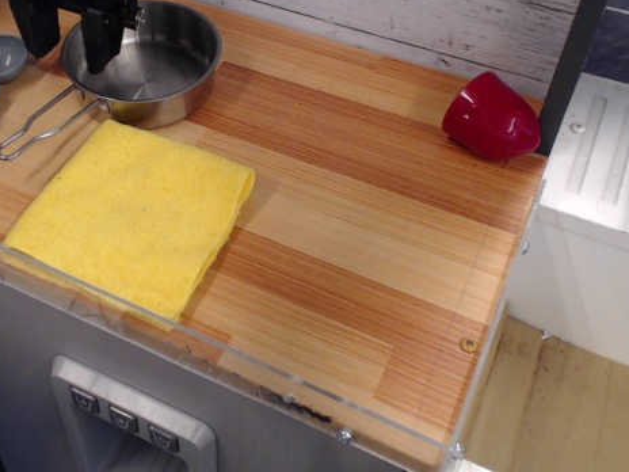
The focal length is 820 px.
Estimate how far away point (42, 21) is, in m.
0.522
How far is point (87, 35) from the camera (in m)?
0.491
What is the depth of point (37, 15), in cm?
51.4
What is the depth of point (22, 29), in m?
0.514
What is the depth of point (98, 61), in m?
0.502
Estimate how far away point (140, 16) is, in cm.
48.5
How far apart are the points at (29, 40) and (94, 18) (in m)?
0.062
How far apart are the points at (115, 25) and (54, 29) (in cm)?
6.3
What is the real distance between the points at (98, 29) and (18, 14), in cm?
5.9
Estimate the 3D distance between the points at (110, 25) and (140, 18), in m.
0.018
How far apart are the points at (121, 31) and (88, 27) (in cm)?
2.9
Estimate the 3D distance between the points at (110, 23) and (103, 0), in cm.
1.5
